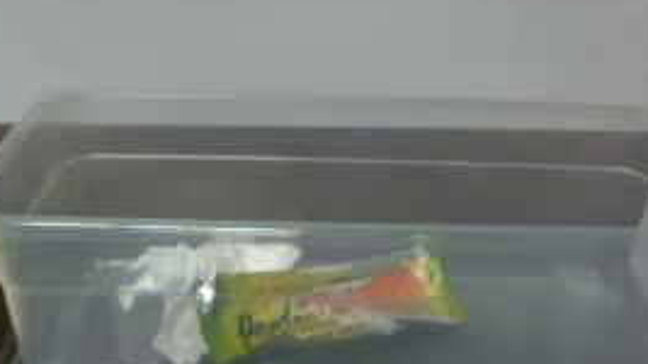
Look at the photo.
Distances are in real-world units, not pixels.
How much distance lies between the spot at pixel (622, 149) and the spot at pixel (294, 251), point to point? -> Estimated: 8.0 inches.
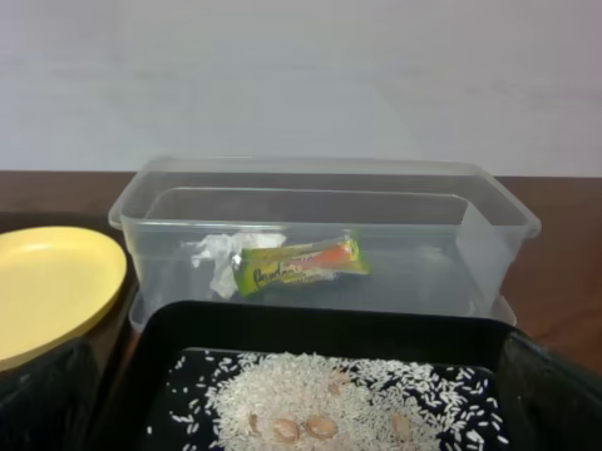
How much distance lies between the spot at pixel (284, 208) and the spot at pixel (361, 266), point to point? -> Estimated: 4.8 inches.
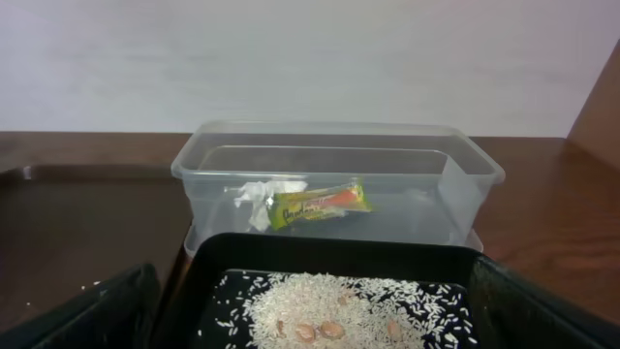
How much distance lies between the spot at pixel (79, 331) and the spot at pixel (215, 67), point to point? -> Estimated: 21.4 inches.
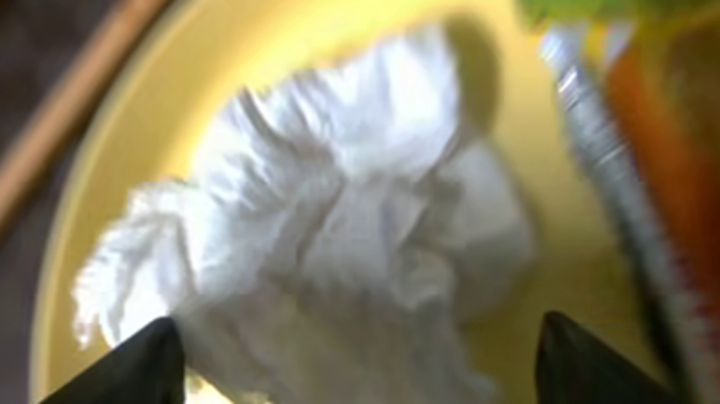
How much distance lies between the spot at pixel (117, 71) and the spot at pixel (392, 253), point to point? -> Estimated: 3.1 inches.
